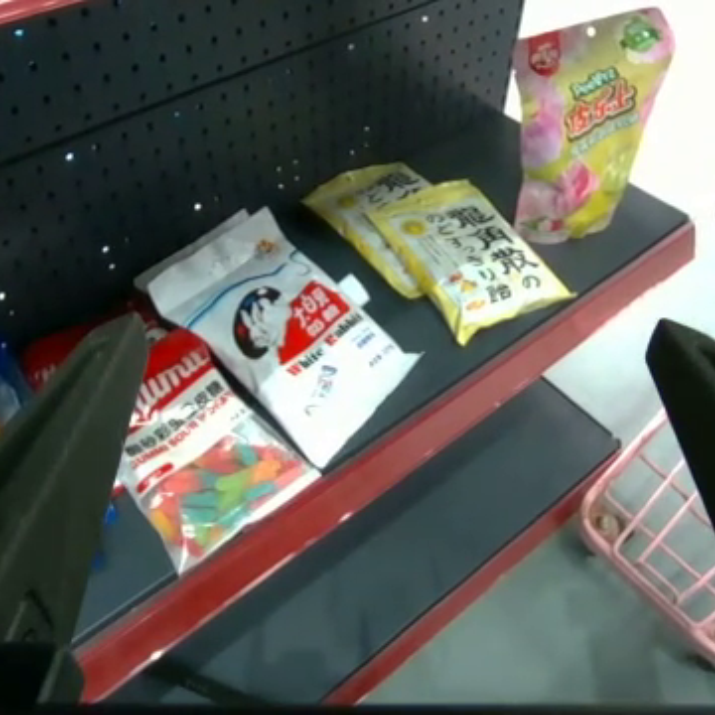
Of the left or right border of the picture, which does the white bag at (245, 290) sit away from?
right
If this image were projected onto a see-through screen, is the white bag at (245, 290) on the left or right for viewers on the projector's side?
left
